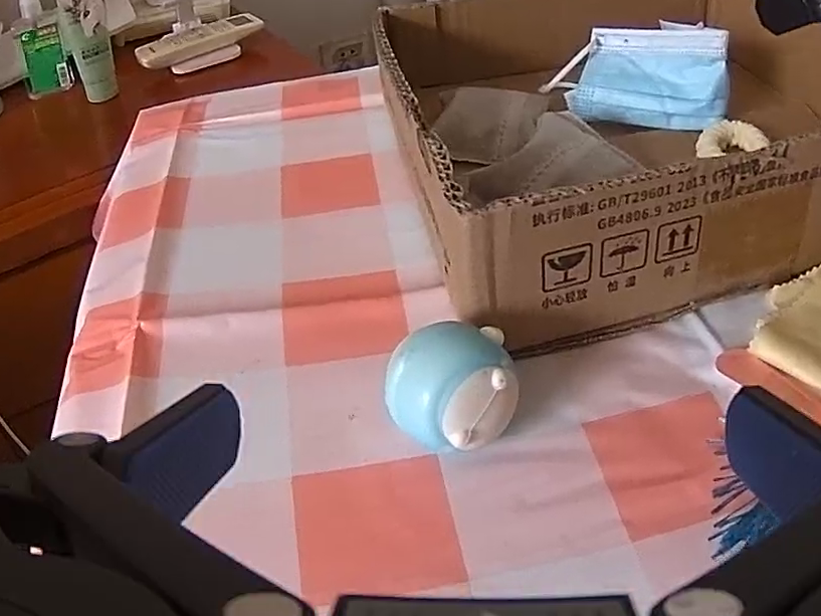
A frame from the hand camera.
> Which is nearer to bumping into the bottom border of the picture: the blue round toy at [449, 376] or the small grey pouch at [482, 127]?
the blue round toy
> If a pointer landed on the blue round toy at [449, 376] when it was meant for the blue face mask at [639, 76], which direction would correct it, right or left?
right
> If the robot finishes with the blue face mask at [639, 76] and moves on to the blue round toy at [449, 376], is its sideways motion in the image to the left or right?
left
